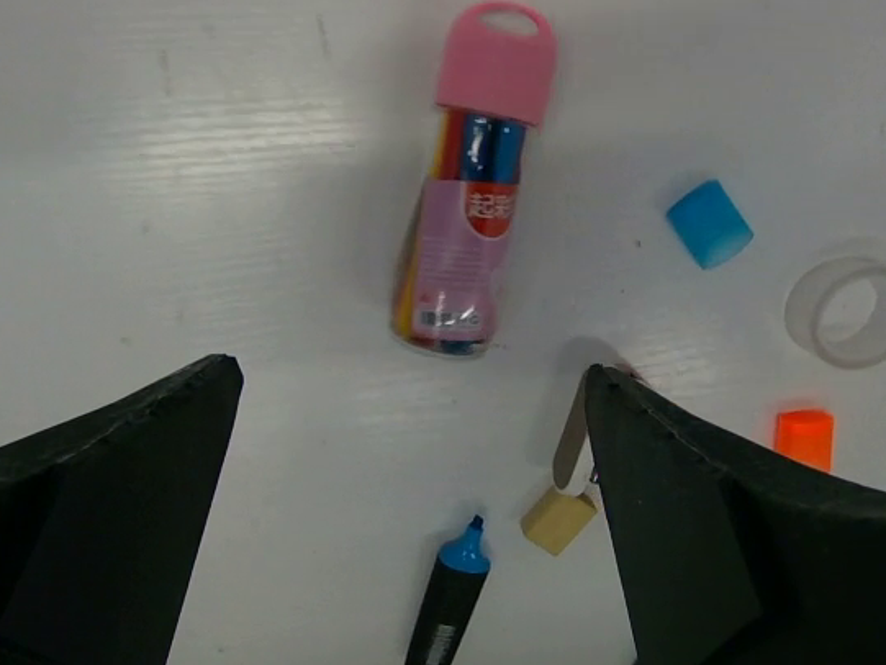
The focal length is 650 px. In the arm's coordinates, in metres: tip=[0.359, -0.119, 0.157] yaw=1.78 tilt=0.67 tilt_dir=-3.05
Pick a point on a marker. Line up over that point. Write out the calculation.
Marker: at (461, 567)
Going straight down, the gripper lands at: (392, 273)
Error right in the image ≈ 0.032 m
Error up in the image ≈ -0.145 m
Image right, in the arm's axes = (cos(yaw), sin(yaw)) = (cos(1.78), sin(1.78)) = (-0.208, 0.978)
Image up, in the arm's axes = (-sin(yaw), cos(yaw)) = (-0.978, -0.208)
Move = error right × image right + error up × image up = 0.032 × (-0.208, 0.978) + (-0.145) × (-0.978, -0.208) = (0.135, 0.061) m
Goal = tip + move = (0.359, -0.119) + (0.135, 0.061) = (0.494, -0.058) m
Distance to move = √(0.135² + 0.061²) = 0.148 m
Already lined up (within 0.02 m)? 0.148 ≥ 0.02, so no
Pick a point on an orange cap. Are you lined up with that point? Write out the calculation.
Orange cap: at (803, 433)
Going straight down, the gripper lands at: (392, 273)
Error right in the image ≈ 0.202 m
Error up in the image ≈ -0.081 m
Image right, in the arm's axes = (cos(yaw), sin(yaw)) = (cos(1.78), sin(1.78)) = (-0.208, 0.978)
Image up, in the arm's axes = (-sin(yaw), cos(yaw)) = (-0.978, -0.208)
Move = error right × image right + error up × image up = 0.202 × (-0.208, 0.978) + (-0.081) × (-0.978, -0.208) = (0.037, 0.214) m
Goal = tip + move = (0.359, -0.119) + (0.037, 0.214) = (0.396, 0.095) m
Distance to move = √(0.037² + 0.214²) = 0.217 m
Lined up (within 0.02 m)? 0.217 ≥ 0.02, so no
